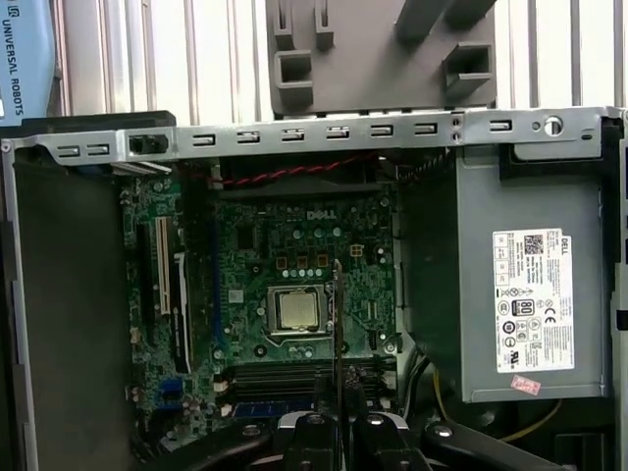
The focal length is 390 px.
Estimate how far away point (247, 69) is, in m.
0.36
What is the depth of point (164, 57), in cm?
35.7
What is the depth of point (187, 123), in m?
0.36
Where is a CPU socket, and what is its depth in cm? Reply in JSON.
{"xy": [296, 310], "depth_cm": 34.8}
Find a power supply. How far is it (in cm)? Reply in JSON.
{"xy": [520, 295], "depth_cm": 20.9}
